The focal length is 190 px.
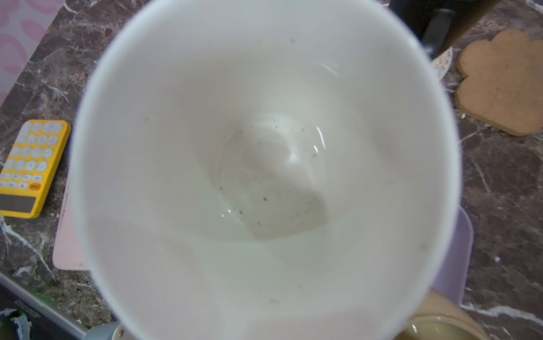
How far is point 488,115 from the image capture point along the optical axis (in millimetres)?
223

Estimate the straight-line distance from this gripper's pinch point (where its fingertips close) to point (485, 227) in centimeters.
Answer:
26.2

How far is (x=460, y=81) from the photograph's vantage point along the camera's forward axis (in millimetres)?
240

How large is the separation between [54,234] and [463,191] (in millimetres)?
535

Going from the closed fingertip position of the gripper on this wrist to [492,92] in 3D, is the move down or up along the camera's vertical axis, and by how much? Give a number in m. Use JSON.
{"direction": "up", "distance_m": 0.136}

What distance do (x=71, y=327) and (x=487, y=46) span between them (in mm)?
622

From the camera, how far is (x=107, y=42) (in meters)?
0.332

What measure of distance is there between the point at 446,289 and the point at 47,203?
1.721ft

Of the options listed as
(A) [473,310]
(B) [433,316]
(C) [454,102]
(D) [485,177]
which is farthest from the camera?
(C) [454,102]

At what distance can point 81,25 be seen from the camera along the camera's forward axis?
34.7 cm

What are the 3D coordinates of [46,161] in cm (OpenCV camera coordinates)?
(-32.9, -1.2, 28.1)

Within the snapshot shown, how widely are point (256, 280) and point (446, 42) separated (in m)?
0.239

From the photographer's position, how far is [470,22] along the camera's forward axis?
0.161 m

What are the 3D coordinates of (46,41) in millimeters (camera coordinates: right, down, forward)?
(-411, -221, 351)

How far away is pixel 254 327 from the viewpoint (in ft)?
0.197

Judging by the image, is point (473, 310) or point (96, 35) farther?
point (96, 35)

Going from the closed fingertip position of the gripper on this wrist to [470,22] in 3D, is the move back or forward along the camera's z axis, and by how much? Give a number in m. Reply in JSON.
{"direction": "forward", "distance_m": 0.066}

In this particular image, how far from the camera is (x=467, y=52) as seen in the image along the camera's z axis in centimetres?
24.0

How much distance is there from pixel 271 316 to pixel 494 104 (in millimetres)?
330

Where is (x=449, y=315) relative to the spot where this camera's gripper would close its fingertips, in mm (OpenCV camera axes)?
(118, 38, 29)

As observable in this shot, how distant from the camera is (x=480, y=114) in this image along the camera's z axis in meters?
0.224

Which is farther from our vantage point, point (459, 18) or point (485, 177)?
point (485, 177)

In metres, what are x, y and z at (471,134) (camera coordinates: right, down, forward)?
(0.240, -0.040, 0.227)

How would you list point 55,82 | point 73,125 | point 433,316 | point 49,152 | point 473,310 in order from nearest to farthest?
point 433,316, point 473,310, point 49,152, point 73,125, point 55,82

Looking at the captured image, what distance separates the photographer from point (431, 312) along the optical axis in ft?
0.409

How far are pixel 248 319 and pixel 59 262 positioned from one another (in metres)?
0.304

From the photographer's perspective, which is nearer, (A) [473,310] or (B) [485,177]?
(A) [473,310]
